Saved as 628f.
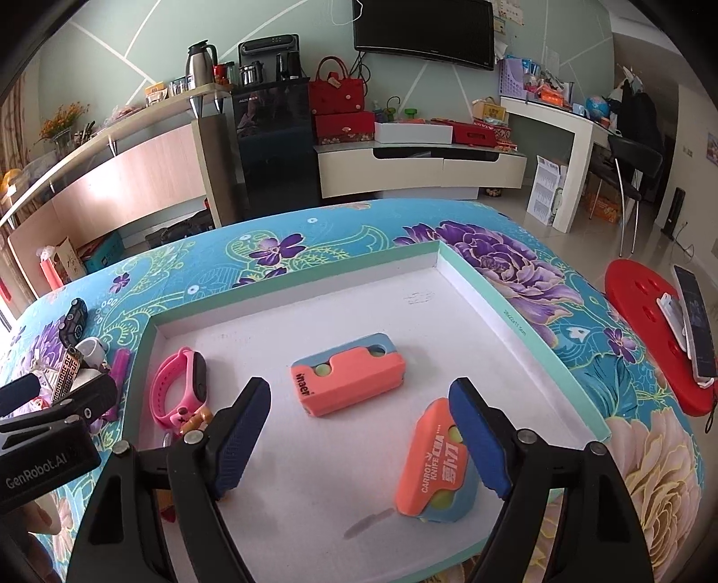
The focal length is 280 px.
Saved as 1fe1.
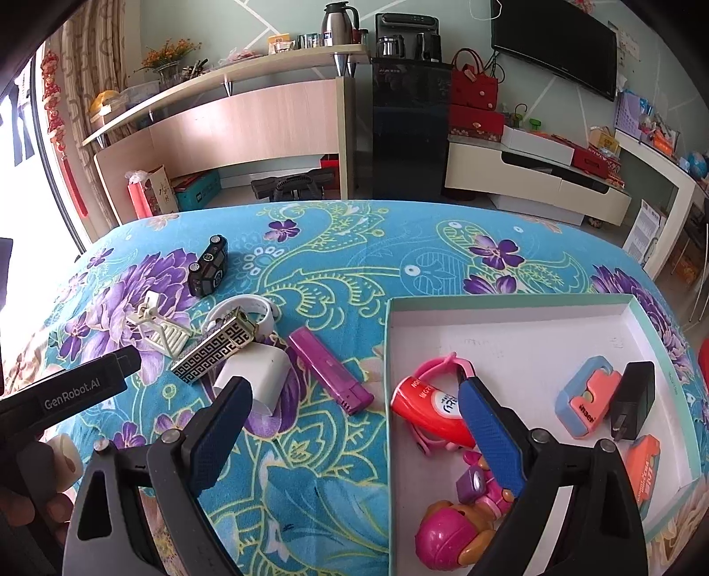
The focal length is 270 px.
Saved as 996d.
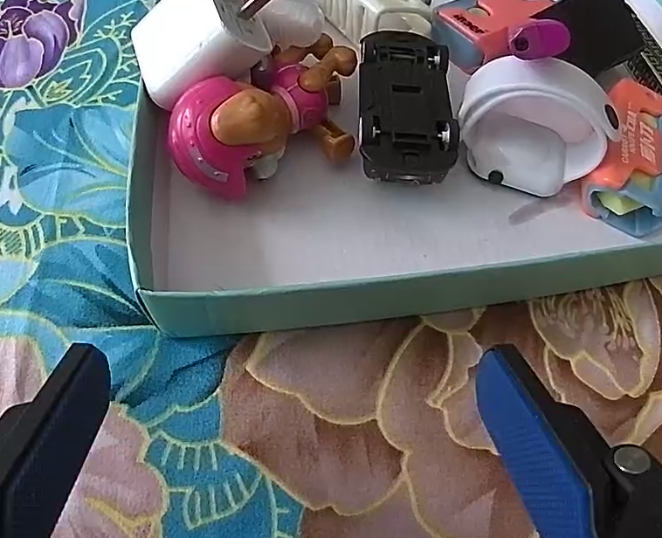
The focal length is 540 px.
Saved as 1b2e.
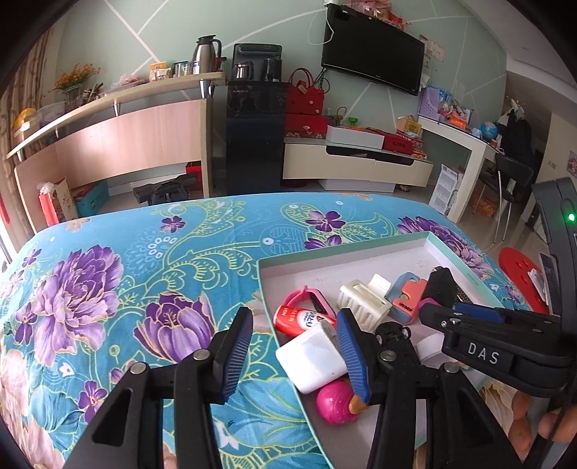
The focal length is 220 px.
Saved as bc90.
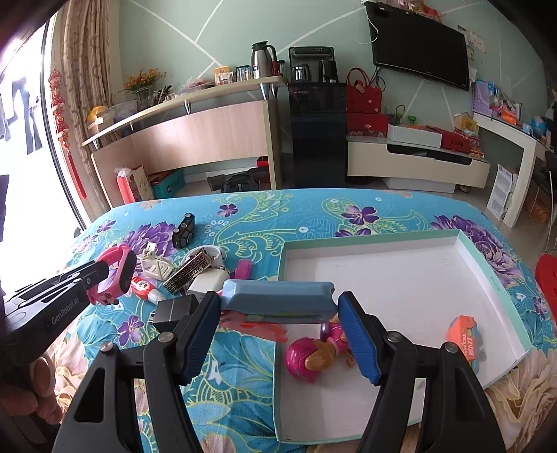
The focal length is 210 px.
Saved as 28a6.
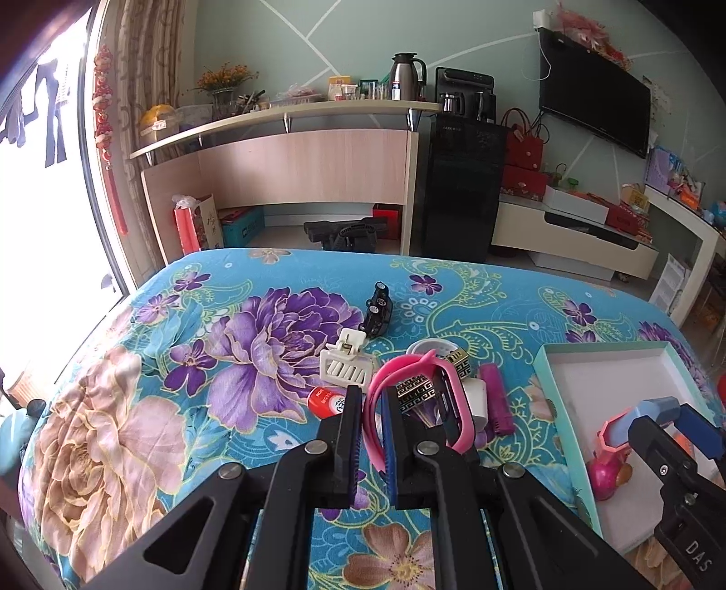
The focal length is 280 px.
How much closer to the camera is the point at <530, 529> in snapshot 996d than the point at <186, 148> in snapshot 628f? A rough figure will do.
83 cm

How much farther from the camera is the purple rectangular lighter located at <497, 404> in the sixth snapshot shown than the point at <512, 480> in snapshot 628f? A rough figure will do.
17 cm

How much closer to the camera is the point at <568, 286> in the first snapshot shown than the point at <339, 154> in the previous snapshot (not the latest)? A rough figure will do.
94 cm

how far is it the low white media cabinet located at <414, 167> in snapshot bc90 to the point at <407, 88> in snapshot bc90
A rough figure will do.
around 69 cm

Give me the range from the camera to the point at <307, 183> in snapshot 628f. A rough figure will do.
around 115 cm

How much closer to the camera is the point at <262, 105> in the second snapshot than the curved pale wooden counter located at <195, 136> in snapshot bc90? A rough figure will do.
32 cm

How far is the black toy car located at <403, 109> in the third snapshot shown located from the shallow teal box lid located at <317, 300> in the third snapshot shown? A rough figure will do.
around 8 cm

